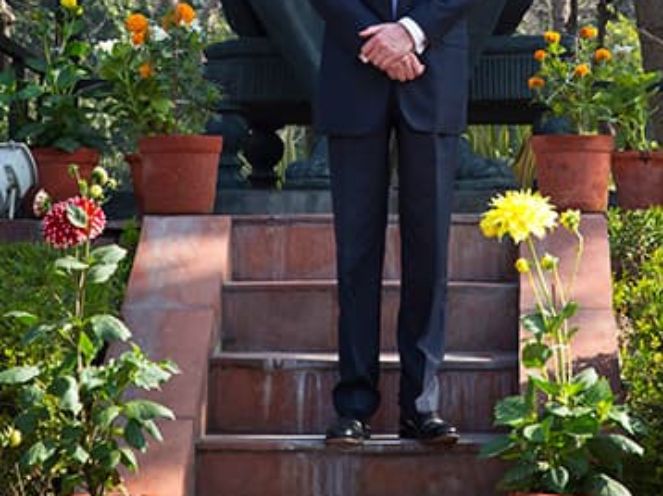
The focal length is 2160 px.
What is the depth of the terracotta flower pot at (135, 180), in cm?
613.3
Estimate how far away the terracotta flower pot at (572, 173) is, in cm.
593.8
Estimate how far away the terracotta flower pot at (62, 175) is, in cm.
651.6
